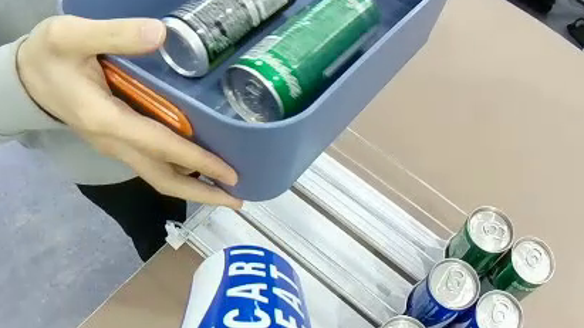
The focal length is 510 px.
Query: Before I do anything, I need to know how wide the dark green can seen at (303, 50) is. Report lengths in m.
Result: roughly 0.048 m
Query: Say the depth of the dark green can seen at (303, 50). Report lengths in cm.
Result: roughly 32.0 cm
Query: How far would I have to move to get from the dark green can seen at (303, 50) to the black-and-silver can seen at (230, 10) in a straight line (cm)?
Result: roughly 6.8 cm
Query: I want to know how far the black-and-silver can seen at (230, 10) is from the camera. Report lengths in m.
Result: roughly 0.344 m
